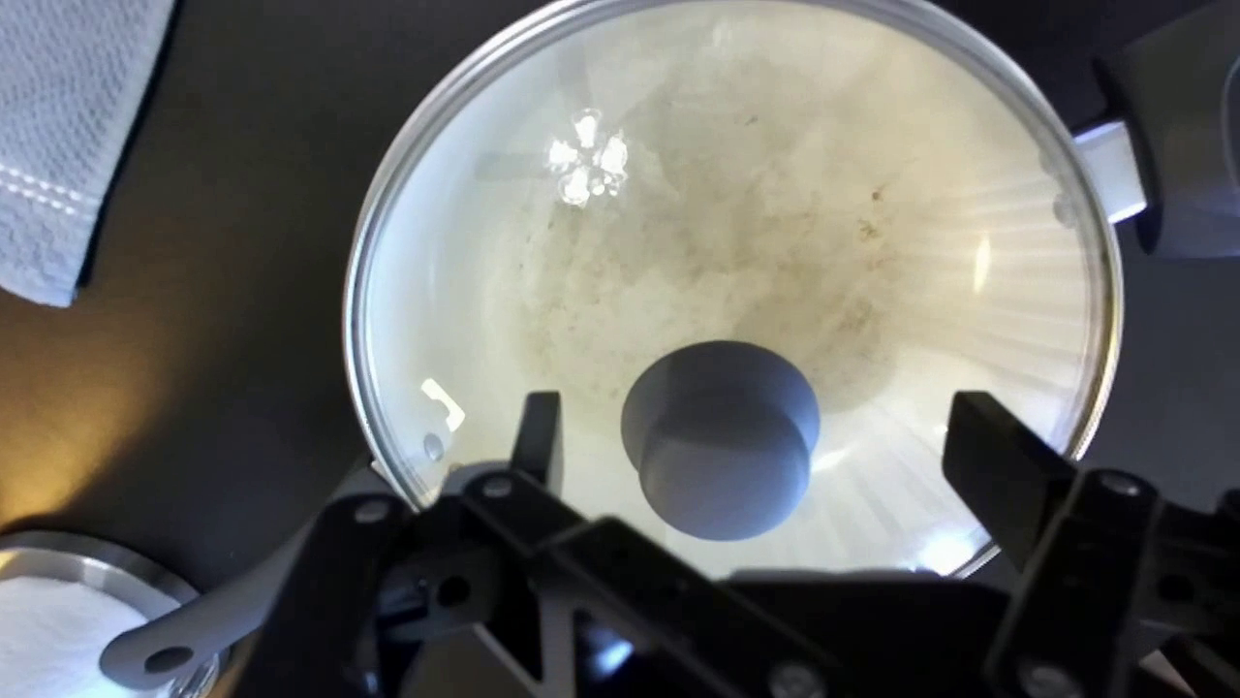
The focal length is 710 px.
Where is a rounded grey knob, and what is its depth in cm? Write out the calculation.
Position in the image: (721, 405)
Opposite edges: (695, 536), (737, 342)
Size in the image = √((737 - 695)² + (536 - 342)²) = 198 px
True size ≈ 6.2 cm
Distance = focal length × true size / size in the image = 710 × 6.2 / 198 = 22.2 cm
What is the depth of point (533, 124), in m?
0.284
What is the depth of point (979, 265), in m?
0.293
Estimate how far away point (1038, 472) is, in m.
0.126
